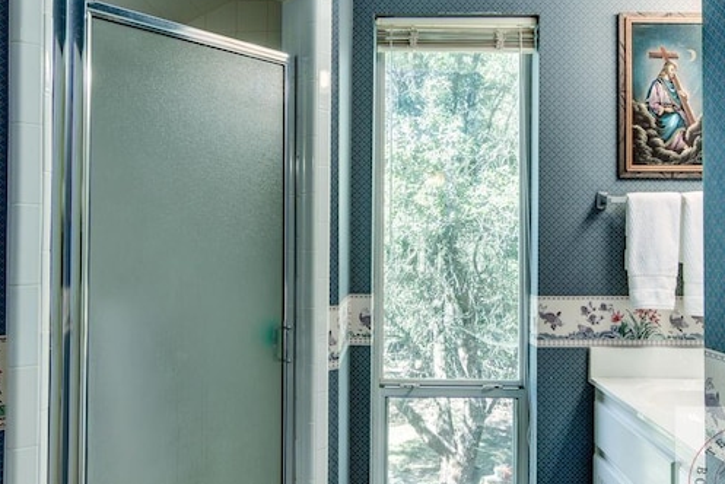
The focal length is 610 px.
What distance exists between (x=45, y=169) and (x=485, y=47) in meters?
1.71

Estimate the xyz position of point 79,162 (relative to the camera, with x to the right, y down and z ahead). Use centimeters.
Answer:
(-60, -17, 131)

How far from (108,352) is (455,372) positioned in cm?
146

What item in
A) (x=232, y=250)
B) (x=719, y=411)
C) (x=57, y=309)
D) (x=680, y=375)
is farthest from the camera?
(x=680, y=375)

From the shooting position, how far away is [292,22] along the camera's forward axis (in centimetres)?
177

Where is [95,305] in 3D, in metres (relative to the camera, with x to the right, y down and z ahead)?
(-0.58, 0.14, 1.34)

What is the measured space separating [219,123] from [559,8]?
4.78 feet

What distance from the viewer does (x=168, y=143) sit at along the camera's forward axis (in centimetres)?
147

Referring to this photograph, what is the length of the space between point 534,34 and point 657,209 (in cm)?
80

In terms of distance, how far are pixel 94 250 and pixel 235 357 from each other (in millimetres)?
461

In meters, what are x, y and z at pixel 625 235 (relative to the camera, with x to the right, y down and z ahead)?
(1.00, -0.02, 2.31)

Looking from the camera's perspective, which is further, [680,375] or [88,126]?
[680,375]

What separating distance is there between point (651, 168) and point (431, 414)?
1276mm

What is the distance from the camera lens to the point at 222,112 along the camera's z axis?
158 cm

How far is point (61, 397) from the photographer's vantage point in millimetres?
1280

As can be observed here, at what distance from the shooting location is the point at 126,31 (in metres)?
1.40

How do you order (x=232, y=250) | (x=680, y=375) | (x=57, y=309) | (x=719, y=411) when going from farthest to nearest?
(x=680, y=375)
(x=232, y=250)
(x=57, y=309)
(x=719, y=411)

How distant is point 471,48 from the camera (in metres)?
2.36

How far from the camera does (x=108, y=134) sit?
4.48 ft

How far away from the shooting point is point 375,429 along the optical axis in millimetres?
2432

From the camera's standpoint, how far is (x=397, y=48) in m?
2.37

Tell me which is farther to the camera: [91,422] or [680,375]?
[680,375]

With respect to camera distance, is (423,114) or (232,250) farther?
(423,114)
